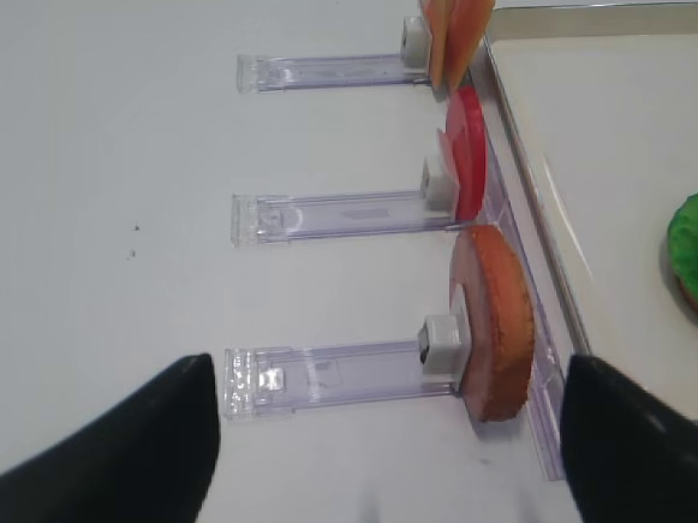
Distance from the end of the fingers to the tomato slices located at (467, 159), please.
23.9 cm.
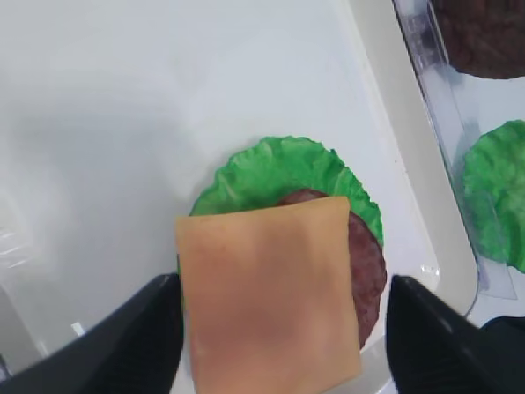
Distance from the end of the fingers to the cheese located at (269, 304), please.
4.5 cm.
